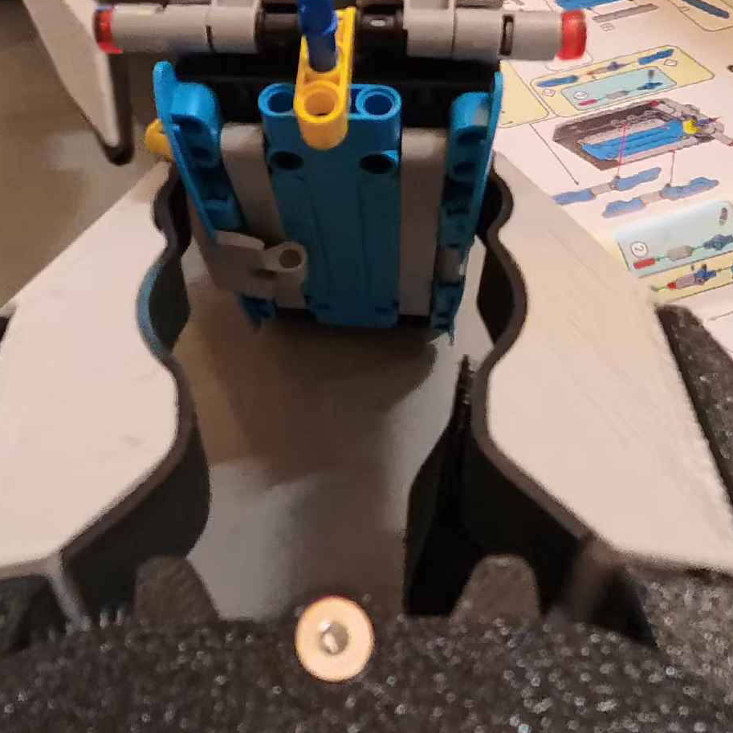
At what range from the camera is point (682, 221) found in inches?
7.51

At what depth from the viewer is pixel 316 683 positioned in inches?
2.24

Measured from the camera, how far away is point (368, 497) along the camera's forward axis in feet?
0.59

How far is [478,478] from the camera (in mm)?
79

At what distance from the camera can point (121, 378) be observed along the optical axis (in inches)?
3.19

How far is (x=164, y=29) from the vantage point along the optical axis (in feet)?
0.31

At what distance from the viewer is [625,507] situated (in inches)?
2.80

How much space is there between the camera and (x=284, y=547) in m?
0.18

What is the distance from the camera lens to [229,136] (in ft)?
0.35
